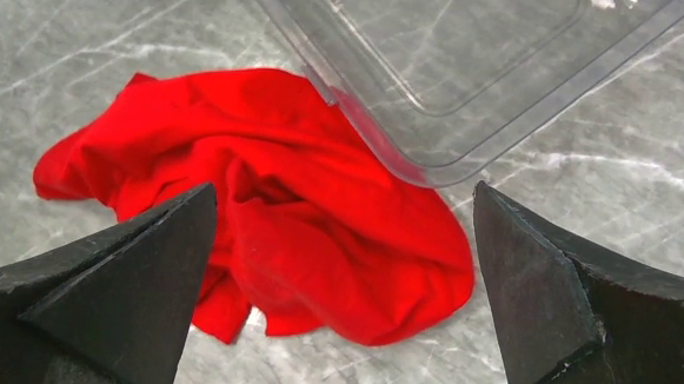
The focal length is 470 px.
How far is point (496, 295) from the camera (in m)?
0.125
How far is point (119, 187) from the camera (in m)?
0.356
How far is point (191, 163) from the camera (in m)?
0.319
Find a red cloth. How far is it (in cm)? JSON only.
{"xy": [345, 247], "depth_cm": 31.0}
